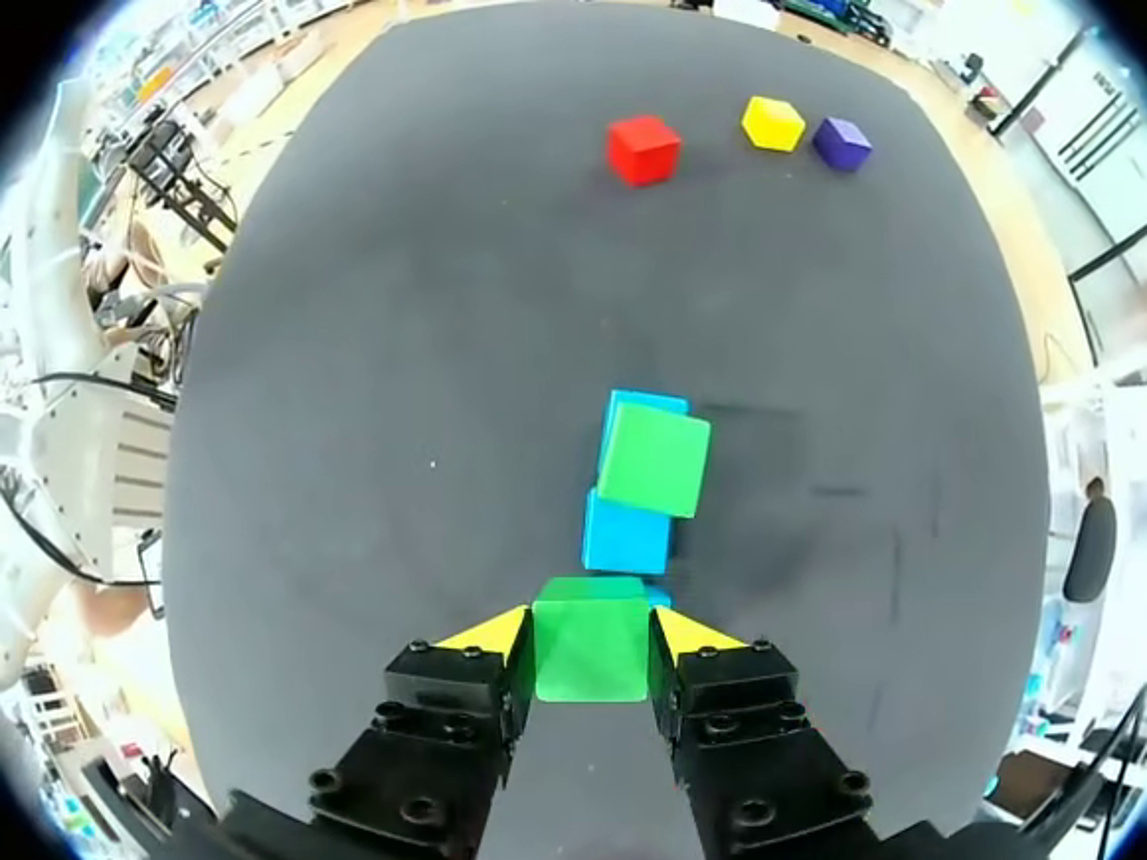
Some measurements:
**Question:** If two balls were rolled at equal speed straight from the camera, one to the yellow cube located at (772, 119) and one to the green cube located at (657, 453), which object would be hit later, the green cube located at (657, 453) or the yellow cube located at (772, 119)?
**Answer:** the yellow cube

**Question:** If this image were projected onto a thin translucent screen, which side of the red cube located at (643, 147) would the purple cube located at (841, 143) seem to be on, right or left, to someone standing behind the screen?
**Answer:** left

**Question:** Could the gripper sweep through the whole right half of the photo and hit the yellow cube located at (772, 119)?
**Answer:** yes

